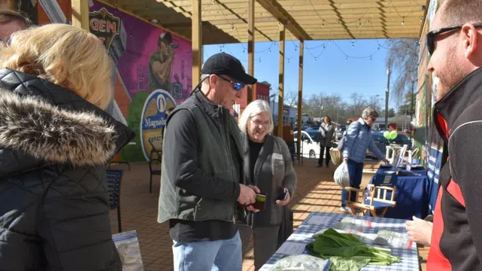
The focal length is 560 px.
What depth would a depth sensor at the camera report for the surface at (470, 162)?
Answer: I'd say 111 cm.
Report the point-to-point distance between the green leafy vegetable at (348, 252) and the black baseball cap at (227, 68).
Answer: They're about 93 cm apart.
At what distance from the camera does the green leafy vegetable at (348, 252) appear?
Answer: It's 241 cm away.
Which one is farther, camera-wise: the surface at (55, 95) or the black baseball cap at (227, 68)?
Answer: I think the black baseball cap at (227, 68).
